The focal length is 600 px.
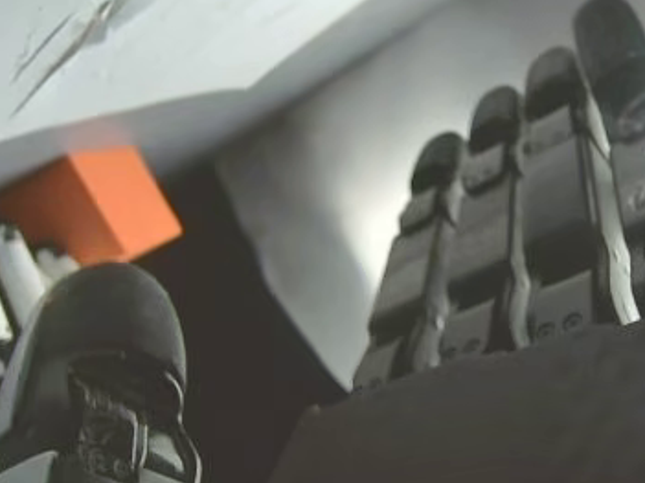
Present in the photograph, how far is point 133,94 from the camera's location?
0.272 metres

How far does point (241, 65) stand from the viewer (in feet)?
0.977

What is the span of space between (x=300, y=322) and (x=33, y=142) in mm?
394

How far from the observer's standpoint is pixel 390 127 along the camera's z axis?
485mm

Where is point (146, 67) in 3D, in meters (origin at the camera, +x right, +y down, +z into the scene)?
(-0.064, -0.065, 0.244)

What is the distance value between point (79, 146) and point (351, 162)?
241 mm

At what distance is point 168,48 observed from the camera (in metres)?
0.234

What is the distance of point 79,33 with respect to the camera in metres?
0.187

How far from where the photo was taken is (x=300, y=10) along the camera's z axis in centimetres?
25.7

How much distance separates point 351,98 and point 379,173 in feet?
0.212

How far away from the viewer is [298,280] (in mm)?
620

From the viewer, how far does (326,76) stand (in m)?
0.476

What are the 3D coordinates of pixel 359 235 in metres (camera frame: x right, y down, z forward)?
(0.033, -0.005, 0.551)

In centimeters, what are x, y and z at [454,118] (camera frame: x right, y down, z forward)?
(10.0, -9.4, 45.1)

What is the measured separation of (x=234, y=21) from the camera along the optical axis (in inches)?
9.26
